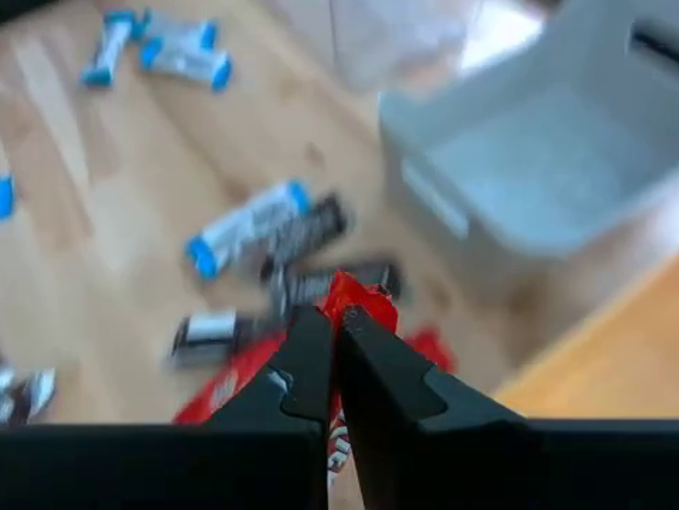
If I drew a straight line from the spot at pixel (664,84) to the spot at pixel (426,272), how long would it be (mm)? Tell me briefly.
My estimate is 199mm.
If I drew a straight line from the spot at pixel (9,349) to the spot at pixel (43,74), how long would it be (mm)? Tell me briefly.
My estimate is 287mm.
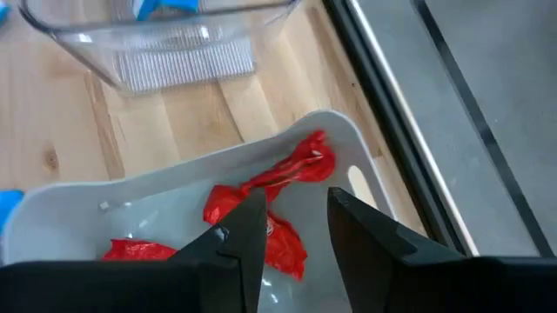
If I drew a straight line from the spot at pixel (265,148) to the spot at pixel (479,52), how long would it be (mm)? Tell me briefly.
My estimate is 1615mm.
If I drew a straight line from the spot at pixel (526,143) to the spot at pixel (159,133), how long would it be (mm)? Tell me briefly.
My estimate is 1605mm.
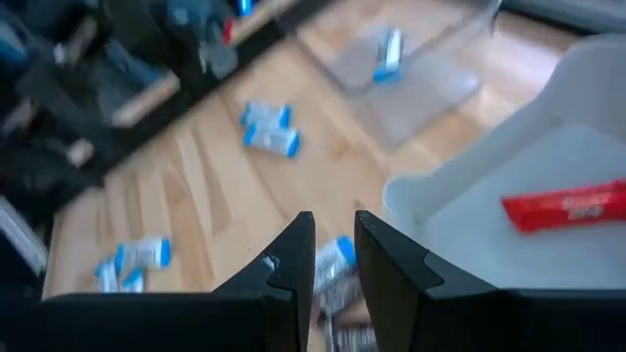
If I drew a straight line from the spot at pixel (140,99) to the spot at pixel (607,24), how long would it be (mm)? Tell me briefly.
My estimate is 732mm.
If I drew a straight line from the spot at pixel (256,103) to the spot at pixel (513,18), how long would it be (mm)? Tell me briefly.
My estimate is 350mm.
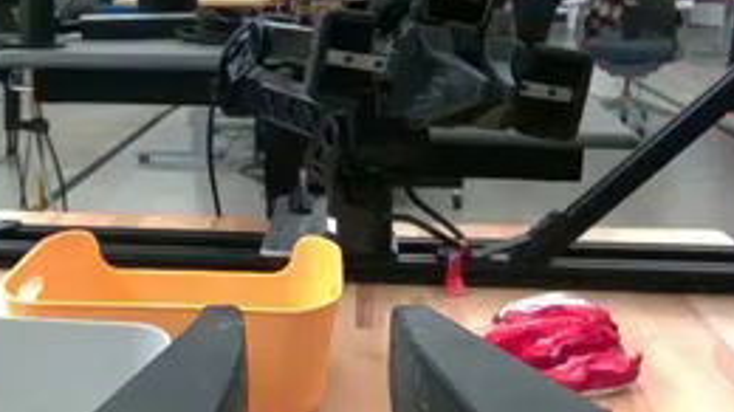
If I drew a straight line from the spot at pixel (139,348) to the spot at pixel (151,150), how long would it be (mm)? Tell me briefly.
My estimate is 4044mm.
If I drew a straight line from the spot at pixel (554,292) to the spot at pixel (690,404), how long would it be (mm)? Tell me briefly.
My estimate is 191mm.
